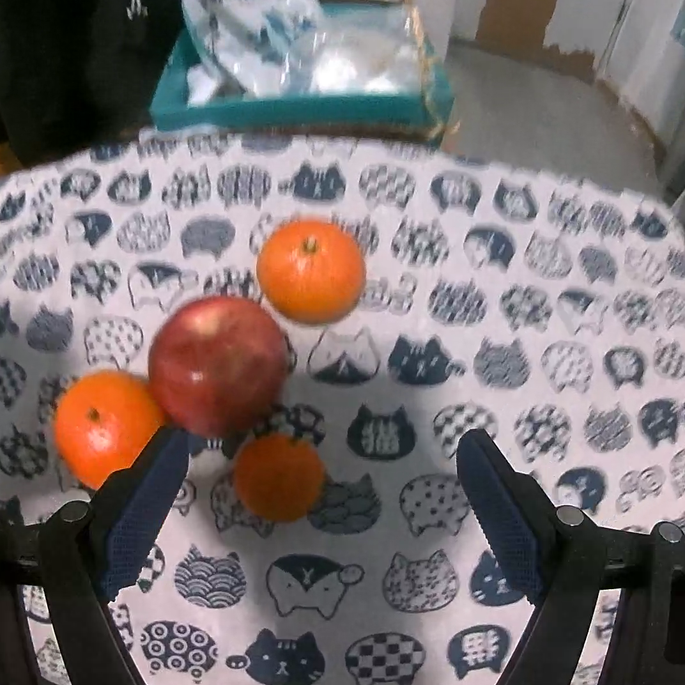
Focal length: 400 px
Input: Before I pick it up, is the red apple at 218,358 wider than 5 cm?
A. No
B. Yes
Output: B
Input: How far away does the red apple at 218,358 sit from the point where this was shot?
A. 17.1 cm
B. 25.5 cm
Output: A
